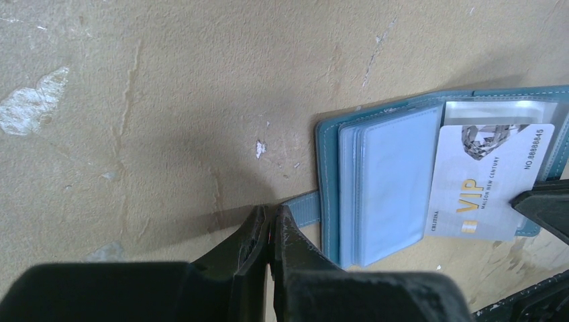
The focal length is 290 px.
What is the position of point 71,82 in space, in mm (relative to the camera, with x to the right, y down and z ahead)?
(-75, -28, 99)

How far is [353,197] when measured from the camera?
15.9 cm

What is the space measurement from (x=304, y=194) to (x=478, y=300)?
0.294 metres

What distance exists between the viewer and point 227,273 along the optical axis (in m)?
0.067

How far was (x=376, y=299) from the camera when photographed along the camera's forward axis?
0.031 metres

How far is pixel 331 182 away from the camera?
6.10 inches

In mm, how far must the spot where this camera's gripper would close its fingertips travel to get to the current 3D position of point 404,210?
86

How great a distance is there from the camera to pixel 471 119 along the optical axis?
159 mm

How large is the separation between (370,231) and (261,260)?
104 mm

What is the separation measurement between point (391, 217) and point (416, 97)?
0.072m

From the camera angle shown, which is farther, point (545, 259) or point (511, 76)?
point (545, 259)

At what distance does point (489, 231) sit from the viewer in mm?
189

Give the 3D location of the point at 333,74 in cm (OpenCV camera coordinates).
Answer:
(2.2, -4.3, 13.8)

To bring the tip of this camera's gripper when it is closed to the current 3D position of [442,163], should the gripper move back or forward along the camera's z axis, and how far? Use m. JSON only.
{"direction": "forward", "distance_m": 0.025}

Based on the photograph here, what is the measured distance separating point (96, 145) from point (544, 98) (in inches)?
8.45

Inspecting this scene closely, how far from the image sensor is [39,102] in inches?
3.84

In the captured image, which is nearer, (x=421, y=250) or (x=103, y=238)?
(x=103, y=238)

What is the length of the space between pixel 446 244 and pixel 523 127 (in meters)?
0.127

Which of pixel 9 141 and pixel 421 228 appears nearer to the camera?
pixel 9 141

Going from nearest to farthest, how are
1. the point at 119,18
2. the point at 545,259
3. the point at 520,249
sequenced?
the point at 119,18 < the point at 520,249 < the point at 545,259

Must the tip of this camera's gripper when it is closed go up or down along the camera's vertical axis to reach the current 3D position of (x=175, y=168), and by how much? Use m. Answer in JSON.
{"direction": "up", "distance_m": 0.023}

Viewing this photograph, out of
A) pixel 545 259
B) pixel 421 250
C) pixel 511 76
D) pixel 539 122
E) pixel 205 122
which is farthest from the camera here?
pixel 545 259

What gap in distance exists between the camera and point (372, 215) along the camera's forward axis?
0.168 meters

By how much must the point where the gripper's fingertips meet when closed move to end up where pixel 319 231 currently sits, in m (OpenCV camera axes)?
(0.026, 0.016, 0.026)

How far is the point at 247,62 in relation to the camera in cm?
12.0

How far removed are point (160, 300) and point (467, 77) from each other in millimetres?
202

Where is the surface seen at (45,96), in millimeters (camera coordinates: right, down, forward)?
(-83, -23, 97)
